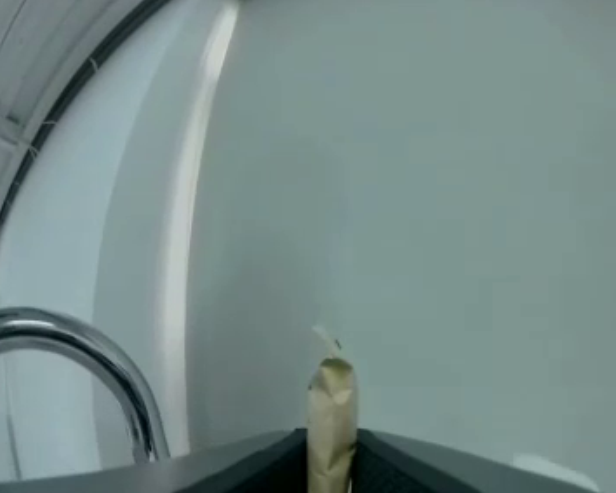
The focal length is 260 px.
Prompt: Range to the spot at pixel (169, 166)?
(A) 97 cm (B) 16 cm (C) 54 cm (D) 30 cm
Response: (C) 54 cm

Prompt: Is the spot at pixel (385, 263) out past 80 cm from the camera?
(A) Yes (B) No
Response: (B) No

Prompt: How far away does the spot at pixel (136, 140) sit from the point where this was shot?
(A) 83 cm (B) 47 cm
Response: (B) 47 cm

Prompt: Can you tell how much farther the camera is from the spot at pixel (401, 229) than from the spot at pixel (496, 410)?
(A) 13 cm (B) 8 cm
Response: (A) 13 cm

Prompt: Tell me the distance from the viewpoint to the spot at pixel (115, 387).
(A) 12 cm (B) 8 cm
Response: (A) 12 cm

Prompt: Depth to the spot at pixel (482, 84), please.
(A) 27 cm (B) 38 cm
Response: (B) 38 cm

